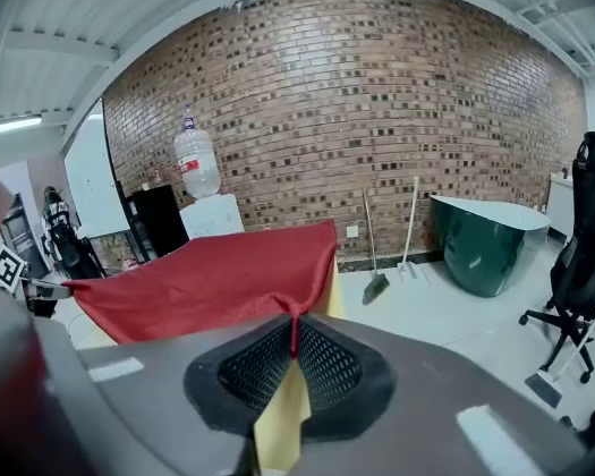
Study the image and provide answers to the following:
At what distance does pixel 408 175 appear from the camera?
3.601ft

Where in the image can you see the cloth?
(209,278)

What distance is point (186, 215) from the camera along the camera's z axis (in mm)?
1015

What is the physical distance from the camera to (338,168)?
45.20 inches

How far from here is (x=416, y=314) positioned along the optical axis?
0.957 metres

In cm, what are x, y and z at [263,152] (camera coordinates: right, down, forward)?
(-24.8, -62.1, 115.1)

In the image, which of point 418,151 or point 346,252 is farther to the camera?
point 346,252

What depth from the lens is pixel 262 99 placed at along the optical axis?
98.1 cm

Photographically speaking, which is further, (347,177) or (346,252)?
(346,252)

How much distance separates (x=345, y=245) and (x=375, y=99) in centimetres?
112.8

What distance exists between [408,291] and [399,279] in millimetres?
151

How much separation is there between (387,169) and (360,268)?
84.5cm

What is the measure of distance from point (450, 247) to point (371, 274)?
0.667m

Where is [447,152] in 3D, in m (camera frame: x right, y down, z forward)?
(1.144, -0.639, 0.972)

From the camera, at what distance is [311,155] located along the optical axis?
1131 mm

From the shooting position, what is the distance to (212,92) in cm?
96.7

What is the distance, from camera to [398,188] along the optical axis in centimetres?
115.2
